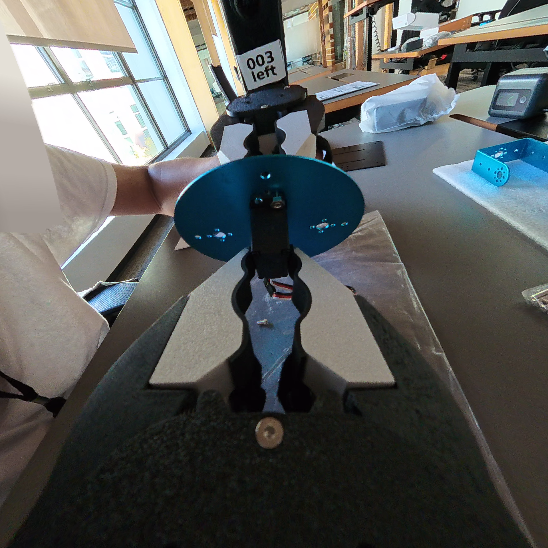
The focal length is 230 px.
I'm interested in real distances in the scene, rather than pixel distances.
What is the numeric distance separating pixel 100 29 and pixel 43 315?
3.514 meters

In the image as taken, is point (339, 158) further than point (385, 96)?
No

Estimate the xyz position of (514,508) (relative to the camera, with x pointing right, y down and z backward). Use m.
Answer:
(0.110, 0.107, -0.105)

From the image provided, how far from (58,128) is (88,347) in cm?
258.9

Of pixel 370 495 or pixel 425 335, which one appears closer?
pixel 370 495

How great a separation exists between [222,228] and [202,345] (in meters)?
0.088

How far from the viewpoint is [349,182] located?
0.122 m

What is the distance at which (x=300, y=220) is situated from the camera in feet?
0.471

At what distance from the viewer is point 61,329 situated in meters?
0.309

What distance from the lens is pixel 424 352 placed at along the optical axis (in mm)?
164

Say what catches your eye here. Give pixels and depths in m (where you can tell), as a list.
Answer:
- disc (213,207): 0.130 m
- loose screw (262,322): 0.214 m
- blue bracket (486,167): 0.283 m
- clear plastic sheet (370,267)

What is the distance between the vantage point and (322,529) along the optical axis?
0.038 metres

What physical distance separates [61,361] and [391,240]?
440 mm

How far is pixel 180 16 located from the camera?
3378mm

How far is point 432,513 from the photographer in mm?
39

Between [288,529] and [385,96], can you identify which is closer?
[288,529]

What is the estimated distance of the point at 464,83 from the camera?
2869mm

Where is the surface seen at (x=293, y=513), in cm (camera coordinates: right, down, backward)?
(0.3, 4.1, -3.9)
